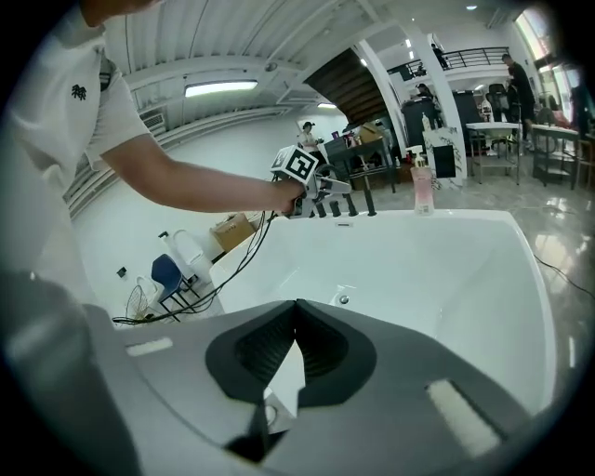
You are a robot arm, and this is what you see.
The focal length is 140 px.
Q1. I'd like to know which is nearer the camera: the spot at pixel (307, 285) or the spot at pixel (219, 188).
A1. The spot at pixel (219, 188), I think.

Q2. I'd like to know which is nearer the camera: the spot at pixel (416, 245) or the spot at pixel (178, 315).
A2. The spot at pixel (416, 245), I think.

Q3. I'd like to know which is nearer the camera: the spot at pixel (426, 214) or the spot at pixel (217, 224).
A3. The spot at pixel (426, 214), I think.

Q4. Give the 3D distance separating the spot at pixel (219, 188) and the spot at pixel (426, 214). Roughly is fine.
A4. That's roughly 0.67 m.

